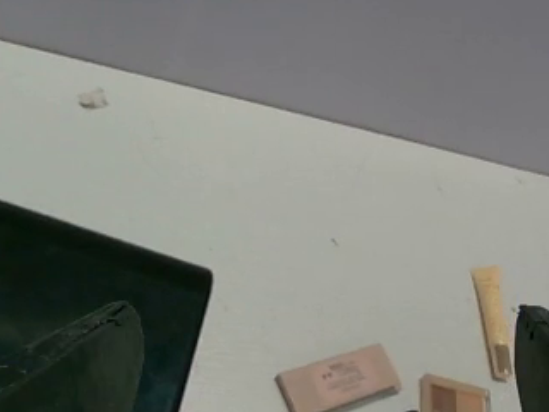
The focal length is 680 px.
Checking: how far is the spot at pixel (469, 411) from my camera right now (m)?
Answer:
0.578 m.
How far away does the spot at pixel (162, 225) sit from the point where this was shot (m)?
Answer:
0.599 m.
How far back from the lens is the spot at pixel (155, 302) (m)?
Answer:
0.343 m.
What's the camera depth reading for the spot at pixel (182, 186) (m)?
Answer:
0.634 m.
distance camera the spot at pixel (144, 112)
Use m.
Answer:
0.674 m.
